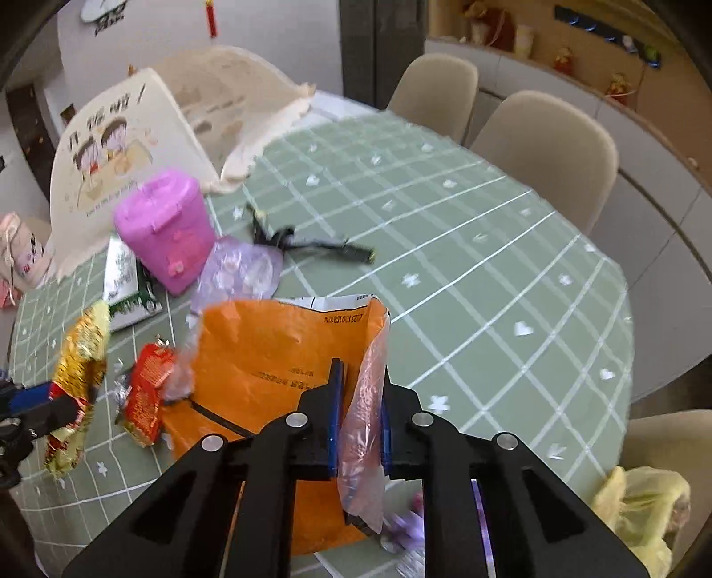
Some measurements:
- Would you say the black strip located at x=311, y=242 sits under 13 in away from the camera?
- yes
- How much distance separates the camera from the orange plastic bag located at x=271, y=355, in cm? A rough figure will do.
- The orange plastic bag located at x=271, y=355 appears at a camera distance of 15 cm.
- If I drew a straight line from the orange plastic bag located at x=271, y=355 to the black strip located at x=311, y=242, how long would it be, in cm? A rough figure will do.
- distance from the orange plastic bag located at x=271, y=355 to the black strip located at x=311, y=242 is roughly 13 cm
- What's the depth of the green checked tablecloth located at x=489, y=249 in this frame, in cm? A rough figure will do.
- The green checked tablecloth located at x=489, y=249 sits 25 cm from the camera.
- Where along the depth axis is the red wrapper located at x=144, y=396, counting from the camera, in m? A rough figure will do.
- The red wrapper located at x=144, y=396 sits 0.15 m from the camera.
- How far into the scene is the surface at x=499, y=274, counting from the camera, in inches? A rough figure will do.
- The distance from the camera to the surface at x=499, y=274 is 9 in.
